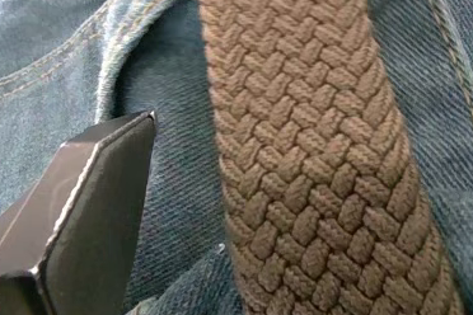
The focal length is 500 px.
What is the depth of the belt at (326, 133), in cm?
8.5
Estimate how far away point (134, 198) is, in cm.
9.1
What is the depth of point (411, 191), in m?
0.079
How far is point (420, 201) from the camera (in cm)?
7.8
